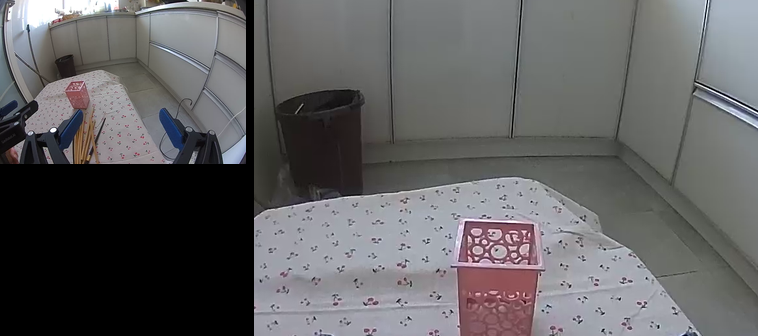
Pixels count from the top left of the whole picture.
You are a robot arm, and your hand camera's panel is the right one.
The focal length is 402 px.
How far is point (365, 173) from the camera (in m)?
1.282
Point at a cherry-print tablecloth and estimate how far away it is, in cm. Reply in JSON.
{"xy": [355, 285], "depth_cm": 44.2}
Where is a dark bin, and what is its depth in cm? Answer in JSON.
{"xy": [323, 139], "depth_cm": 94.6}
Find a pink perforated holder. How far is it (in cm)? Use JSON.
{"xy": [499, 285], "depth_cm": 34.6}
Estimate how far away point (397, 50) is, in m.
1.126
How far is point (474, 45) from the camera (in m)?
1.175
